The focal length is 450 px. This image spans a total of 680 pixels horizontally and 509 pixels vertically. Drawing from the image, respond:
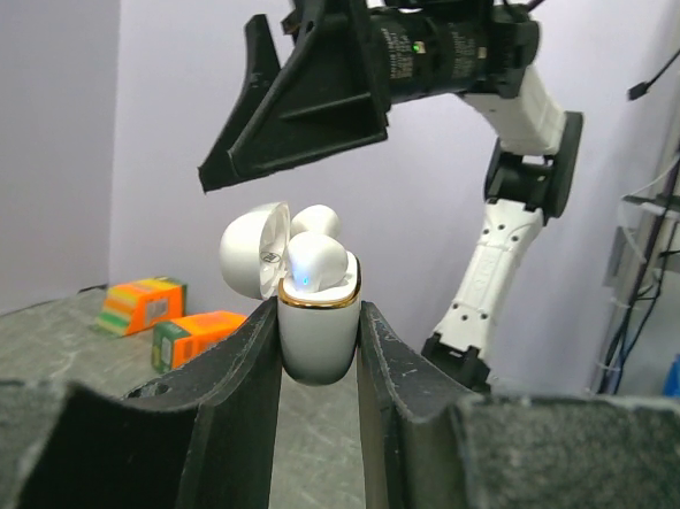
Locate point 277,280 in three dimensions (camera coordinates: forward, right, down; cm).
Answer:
(13.0, -1.8, 0.8)

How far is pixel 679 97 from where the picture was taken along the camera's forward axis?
655mm

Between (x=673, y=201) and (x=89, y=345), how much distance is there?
86.9 centimetres

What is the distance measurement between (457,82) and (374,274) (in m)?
0.547

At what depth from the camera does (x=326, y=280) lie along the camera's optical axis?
11.8cm

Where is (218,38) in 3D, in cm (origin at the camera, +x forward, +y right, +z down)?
(84.4, -22.9, -40.7)

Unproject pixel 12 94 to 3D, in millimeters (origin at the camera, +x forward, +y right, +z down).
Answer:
(738, -541, -264)

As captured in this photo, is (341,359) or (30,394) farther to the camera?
(341,359)

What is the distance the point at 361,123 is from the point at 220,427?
202 mm

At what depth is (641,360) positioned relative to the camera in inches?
30.07

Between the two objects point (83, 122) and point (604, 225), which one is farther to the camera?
point (83, 122)

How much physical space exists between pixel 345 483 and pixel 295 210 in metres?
0.503

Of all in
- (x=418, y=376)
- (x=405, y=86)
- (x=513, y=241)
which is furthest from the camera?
(x=513, y=241)

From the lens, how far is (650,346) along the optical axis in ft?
2.480

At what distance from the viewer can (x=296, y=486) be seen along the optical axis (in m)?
0.481

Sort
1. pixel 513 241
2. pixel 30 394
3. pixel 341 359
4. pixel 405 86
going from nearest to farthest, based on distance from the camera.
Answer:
pixel 30 394 → pixel 341 359 → pixel 405 86 → pixel 513 241

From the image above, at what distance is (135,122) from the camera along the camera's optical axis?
928 mm

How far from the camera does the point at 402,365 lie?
0.091m

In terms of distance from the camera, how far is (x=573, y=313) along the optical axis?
76.4cm

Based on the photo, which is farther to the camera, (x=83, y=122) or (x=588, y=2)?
(x=83, y=122)

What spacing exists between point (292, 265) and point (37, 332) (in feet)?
2.603

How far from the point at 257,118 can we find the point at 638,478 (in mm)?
209

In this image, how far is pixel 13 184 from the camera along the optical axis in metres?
0.773
